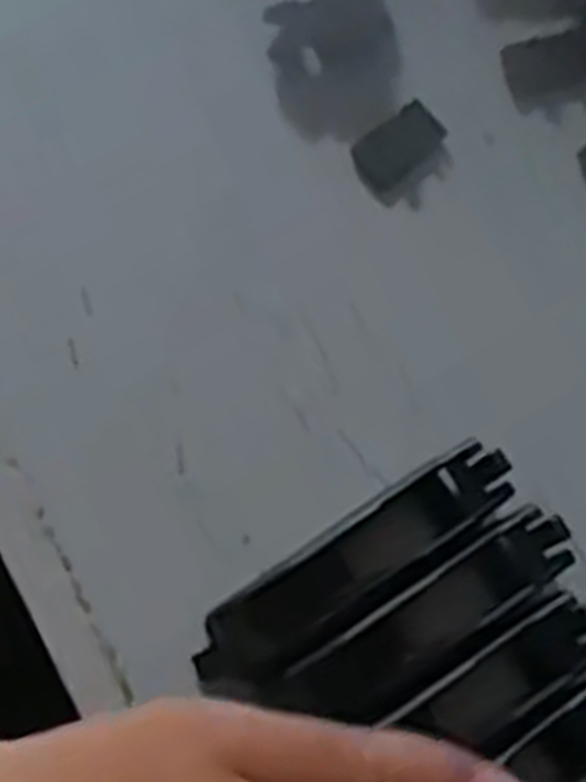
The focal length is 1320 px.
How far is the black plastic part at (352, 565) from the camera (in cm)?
27.5
